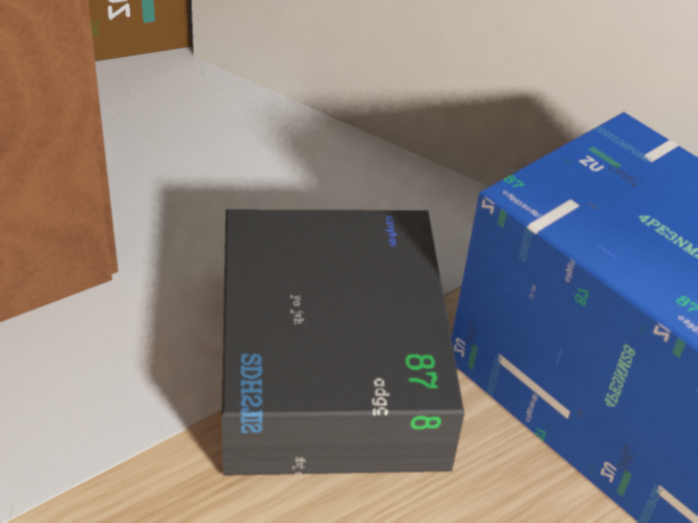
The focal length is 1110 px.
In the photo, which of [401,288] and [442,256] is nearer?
[401,288]

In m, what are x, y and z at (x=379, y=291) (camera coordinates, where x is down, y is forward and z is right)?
(0.010, 0.353, 0.010)

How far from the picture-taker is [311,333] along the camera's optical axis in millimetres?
339

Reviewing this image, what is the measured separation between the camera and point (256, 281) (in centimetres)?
35.3

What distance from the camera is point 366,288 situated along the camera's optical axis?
354 millimetres

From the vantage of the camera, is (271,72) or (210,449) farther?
(271,72)

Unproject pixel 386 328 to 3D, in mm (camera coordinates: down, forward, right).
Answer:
(21, 342, 11)

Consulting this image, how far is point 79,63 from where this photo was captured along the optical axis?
0.327 meters

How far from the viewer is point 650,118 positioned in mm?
384

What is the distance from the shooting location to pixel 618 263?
30.4 cm

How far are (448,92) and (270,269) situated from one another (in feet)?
0.379

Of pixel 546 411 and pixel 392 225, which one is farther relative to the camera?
pixel 392 225

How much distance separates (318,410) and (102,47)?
23.6 centimetres

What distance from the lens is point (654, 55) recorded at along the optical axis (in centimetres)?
36.9

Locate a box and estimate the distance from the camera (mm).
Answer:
[336,345], 336 mm

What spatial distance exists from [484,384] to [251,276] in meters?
0.084

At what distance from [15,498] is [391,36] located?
0.218m

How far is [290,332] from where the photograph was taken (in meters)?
0.338
